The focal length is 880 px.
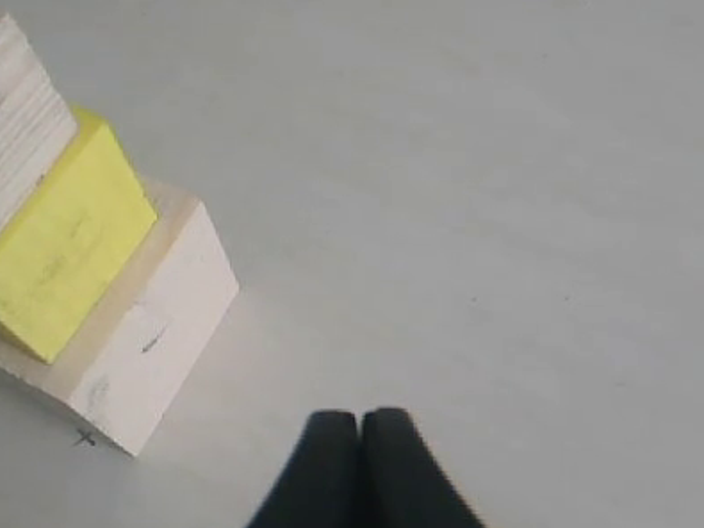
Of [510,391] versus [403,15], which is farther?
[403,15]

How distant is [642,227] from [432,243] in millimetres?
88

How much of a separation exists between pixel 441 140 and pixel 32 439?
21.4 cm

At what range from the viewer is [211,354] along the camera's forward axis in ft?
1.19

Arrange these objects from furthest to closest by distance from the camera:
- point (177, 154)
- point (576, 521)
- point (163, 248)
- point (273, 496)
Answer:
point (177, 154)
point (576, 521)
point (163, 248)
point (273, 496)

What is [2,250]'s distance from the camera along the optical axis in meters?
0.23

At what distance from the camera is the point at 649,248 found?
36.6 cm

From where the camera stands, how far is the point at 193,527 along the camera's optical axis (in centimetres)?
33.5

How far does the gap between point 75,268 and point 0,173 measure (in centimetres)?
5.0

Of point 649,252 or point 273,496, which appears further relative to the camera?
point 649,252

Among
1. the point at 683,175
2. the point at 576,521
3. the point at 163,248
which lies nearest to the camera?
the point at 163,248

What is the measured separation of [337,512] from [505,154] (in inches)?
12.48

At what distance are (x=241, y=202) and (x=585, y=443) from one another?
17.6 centimetres

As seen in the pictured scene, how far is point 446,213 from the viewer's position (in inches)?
14.99

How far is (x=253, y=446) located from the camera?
0.35 metres

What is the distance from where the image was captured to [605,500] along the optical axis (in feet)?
1.07

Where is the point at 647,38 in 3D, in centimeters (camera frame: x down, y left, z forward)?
(-10.6, -13.8, 41.0)

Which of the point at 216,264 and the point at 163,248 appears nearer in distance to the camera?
the point at 163,248

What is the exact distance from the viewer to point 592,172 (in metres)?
0.38

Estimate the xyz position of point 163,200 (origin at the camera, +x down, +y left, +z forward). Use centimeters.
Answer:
(-2.2, 6.5, 30.2)

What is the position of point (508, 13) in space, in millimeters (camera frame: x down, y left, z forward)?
(-122, -76, 423)

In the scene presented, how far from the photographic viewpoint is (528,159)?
38.8 centimetres

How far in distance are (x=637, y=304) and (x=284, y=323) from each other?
0.14m
